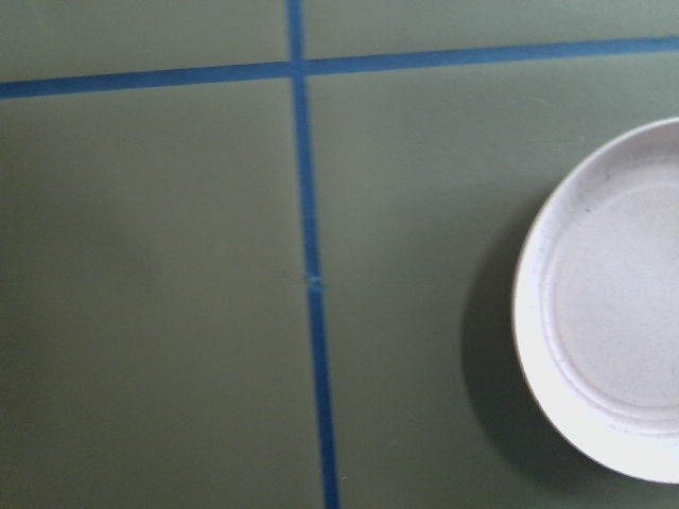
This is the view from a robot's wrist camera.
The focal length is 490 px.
pixel 44,214 camera distance: 31 cm.
pixel 570,363 camera distance: 32 cm.
pixel 99,471 camera distance: 32 cm.
pixel 52,286 camera distance: 31 cm.
pixel 459,198 camera distance: 32 cm.
pixel 316,255 camera distance: 32 cm.
distance from camera to pixel 384,327: 32 cm.
line length pixel 384,327 to pixel 459,198: 10 cm.
